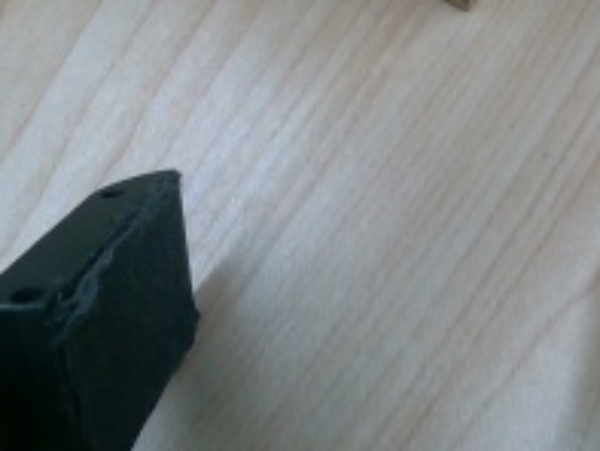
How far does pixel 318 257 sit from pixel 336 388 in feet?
0.069

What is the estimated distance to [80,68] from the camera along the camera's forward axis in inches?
5.03

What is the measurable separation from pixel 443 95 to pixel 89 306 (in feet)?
0.243

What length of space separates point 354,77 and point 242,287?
44 millimetres

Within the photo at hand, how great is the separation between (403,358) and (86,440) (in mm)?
47

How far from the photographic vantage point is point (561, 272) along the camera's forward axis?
100mm

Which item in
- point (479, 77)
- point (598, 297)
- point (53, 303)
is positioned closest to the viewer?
point (53, 303)

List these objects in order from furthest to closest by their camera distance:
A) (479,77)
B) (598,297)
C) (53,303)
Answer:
(479,77)
(598,297)
(53,303)

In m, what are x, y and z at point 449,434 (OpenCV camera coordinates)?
(0.021, 0.030, 0.092)

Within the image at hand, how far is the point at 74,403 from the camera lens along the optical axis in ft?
0.220

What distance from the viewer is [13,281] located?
67 mm

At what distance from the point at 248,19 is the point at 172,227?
0.185ft

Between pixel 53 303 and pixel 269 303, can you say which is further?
pixel 269 303

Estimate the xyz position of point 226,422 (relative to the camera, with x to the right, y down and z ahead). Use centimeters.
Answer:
(-1.0, 2.8, 9.7)

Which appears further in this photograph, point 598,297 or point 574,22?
point 574,22

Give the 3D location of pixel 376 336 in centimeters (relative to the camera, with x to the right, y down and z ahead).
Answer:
(1.2, 1.7, 10.0)

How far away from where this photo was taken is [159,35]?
13.0 cm

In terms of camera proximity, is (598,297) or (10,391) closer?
(10,391)

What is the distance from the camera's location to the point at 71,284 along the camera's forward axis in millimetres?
67

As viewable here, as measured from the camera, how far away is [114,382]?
0.243ft

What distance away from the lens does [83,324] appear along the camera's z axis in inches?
2.68

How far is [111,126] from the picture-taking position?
12.2 centimetres
